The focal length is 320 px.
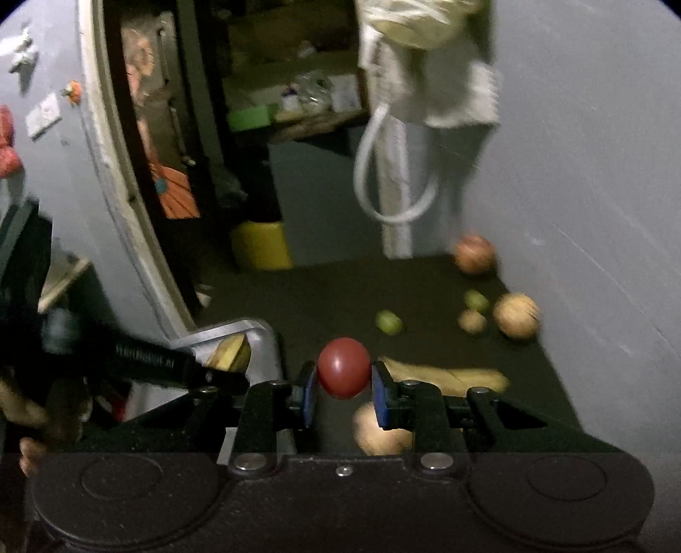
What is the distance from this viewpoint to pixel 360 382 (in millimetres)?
140

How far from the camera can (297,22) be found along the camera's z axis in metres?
1.397

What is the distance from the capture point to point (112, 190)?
27.59 inches

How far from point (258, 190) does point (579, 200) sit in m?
1.646

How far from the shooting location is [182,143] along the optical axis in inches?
51.36

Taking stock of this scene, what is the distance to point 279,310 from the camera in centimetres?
46.9

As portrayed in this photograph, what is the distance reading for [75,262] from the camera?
31.21 inches

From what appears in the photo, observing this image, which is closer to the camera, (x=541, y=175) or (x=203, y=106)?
(x=541, y=175)

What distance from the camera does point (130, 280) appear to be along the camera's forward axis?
2.844 feet

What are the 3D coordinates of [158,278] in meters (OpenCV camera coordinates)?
(-0.587, -0.046, 0.891)

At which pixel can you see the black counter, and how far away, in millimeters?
(332, 297), 478 millimeters

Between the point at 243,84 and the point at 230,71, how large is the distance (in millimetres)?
131

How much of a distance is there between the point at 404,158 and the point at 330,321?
18.44 inches

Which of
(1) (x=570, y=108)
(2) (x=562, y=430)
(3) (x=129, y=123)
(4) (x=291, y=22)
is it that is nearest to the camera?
(2) (x=562, y=430)

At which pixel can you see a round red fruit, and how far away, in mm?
(344,367), 140 mm

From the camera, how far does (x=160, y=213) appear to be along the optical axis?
0.888 metres

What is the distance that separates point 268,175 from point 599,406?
1705 mm

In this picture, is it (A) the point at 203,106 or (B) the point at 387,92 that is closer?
(B) the point at 387,92

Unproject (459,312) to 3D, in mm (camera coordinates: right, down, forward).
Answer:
(158, 27, 417)
